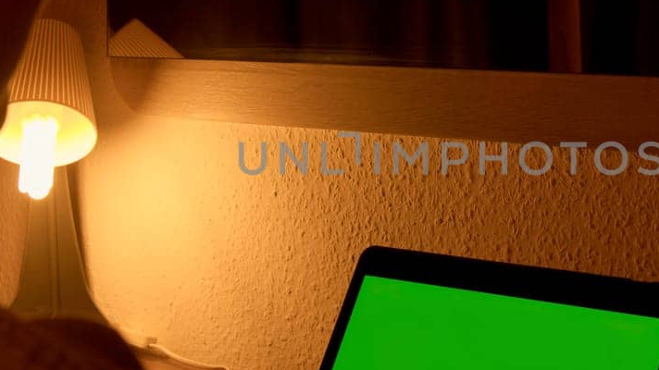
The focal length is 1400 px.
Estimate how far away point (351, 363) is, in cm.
104.9
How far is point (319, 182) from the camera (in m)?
1.201
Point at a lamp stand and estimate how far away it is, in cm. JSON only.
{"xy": [55, 261], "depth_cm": 130.5}
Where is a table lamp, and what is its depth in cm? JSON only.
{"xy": [40, 154], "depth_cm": 124.4}
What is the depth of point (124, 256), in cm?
131.9
